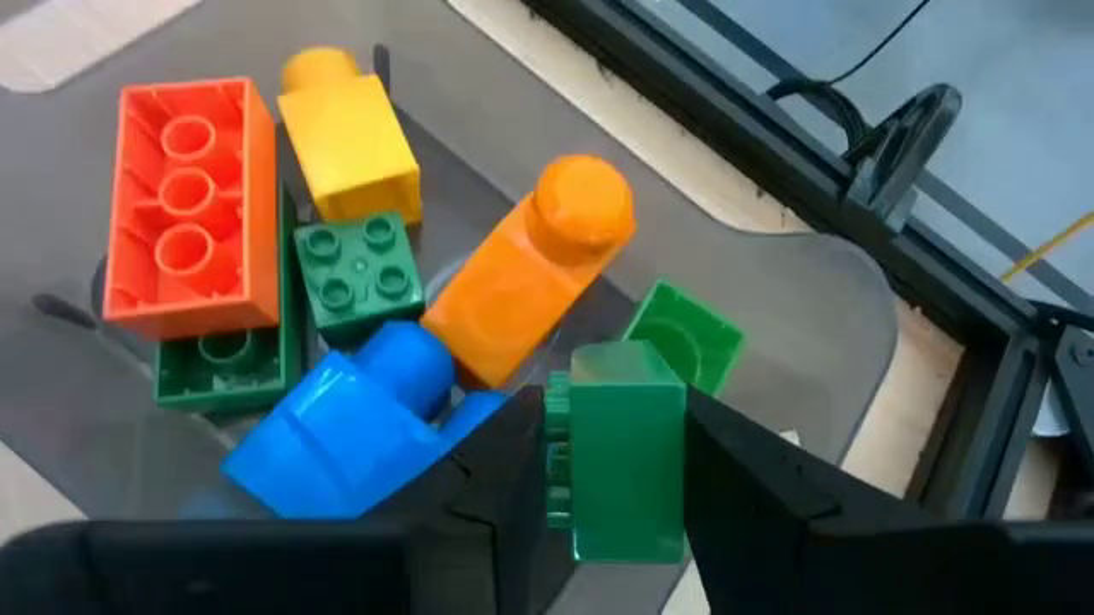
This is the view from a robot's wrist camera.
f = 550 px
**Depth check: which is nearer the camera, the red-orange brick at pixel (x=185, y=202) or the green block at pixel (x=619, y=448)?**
The green block.

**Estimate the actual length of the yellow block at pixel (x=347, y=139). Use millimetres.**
57 mm.

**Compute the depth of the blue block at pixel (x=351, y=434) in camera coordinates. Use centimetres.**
13.5 cm.

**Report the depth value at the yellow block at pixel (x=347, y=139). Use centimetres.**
16.1 cm.

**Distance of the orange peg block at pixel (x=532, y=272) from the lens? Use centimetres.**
15.6 cm.

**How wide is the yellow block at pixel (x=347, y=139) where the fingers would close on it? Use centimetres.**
3.2 cm.

